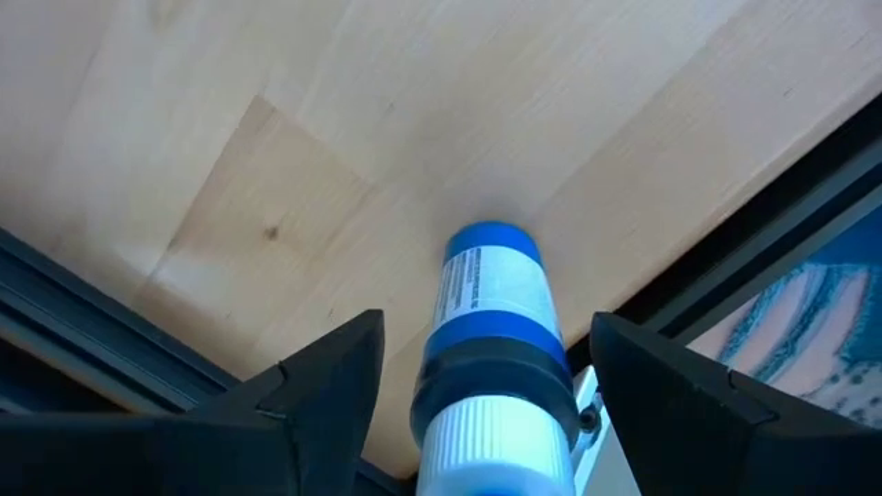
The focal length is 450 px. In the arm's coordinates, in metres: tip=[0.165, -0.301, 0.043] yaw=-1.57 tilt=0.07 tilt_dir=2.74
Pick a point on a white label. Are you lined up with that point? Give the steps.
White label: pixel (494, 280)
Where the gripper would land: (486, 330)
Gap right in the image ≈ 0.002 m
Gap up in the image ≈ 0.010 m
Image right, in the arm's axes = (cos(yaw), sin(yaw)) = (cos(-1.57), sin(-1.57)) = (0.001, -1.000)
Image up, in the arm's axes = (-sin(yaw), cos(yaw)) = (1.000, 0.001)
Move = gap right * image right + gap up * image up = 0.002 * (0.001, -1.000) + 0.010 * (1.000, 0.001) = (0.010, -0.002) m
New position = tip + move = (0.165, -0.301) + (0.010, -0.002) = (0.175, -0.303) m
Distance to move = sqrt(0.010^2 + (-0.002)^2) = 0.010 m
Lined up (within 0.02 m)? 0.010 < 0.02, so yes
